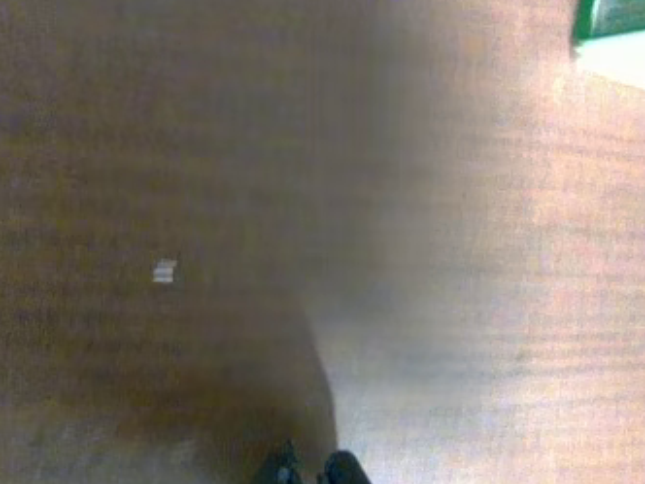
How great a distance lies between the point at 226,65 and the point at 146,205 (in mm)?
21

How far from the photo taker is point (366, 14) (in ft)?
0.293

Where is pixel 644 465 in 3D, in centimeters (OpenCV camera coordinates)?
(6.3, 4.4, 12.2)

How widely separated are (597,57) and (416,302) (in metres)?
0.048

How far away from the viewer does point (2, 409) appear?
7.9cm

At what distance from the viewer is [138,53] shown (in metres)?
0.079

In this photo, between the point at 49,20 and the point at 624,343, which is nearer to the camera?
the point at 49,20

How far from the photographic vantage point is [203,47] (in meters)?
0.082

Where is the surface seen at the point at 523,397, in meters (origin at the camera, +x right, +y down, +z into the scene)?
(0.035, 0.027, 0.109)

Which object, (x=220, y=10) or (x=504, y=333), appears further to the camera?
(x=504, y=333)

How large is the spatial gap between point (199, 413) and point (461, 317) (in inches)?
1.73

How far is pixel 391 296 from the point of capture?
9.7 cm

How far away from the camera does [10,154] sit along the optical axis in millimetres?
76

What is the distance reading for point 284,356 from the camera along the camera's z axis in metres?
0.092

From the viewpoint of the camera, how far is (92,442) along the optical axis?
84 mm

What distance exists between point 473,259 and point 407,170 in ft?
0.062

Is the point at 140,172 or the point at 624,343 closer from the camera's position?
the point at 140,172

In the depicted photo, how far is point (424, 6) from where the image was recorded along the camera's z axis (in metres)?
0.092

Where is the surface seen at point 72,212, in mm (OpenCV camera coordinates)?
(-32, -4, 79)

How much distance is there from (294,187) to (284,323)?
2.0 cm

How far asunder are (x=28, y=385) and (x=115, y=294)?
0.016m
